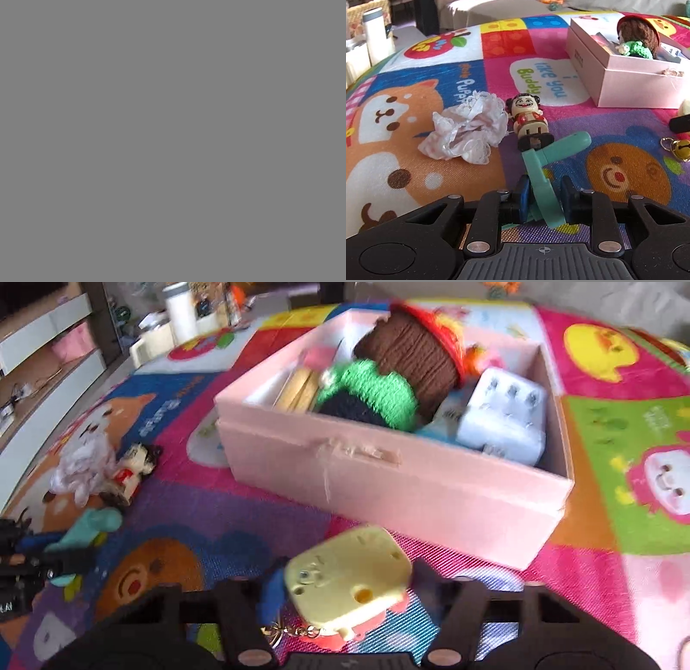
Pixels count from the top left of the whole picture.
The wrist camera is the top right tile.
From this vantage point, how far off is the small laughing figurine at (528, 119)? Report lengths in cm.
Looks like 19.1 cm.
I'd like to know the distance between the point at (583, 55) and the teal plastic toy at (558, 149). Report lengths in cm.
Somewhere around 18.5 cm.
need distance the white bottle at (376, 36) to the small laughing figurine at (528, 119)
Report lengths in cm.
Around 57.0 cm, point to point.
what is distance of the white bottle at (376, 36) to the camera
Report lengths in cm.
Maybe 48.2 cm.
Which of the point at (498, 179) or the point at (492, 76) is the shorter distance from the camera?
The point at (498, 179).
